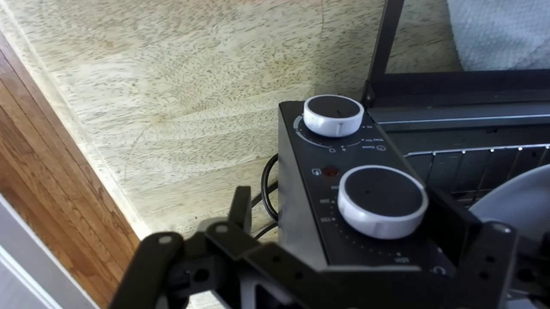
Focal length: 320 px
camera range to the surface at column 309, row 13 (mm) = 255
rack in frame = True
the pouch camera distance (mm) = No pouch visible
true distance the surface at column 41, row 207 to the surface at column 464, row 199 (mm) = 1500
